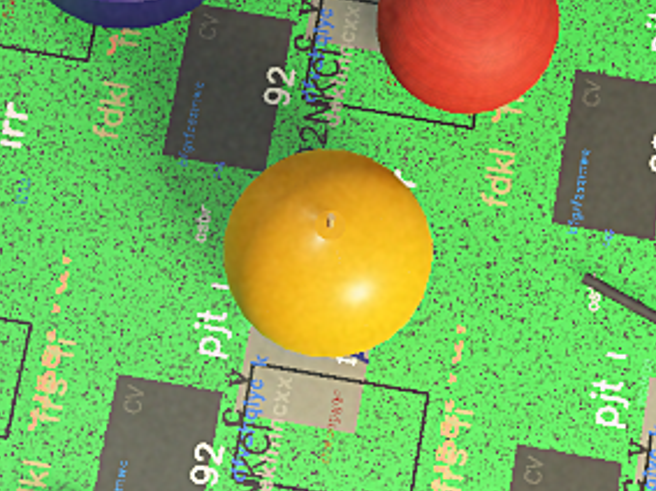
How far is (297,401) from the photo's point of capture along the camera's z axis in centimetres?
84.3

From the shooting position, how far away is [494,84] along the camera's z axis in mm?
833

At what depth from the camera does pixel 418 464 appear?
2.749 ft

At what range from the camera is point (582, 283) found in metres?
0.858

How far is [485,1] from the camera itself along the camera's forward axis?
0.823 meters

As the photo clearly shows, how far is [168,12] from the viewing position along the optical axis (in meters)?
0.873

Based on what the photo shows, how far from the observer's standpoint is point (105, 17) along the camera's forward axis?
34.24 inches
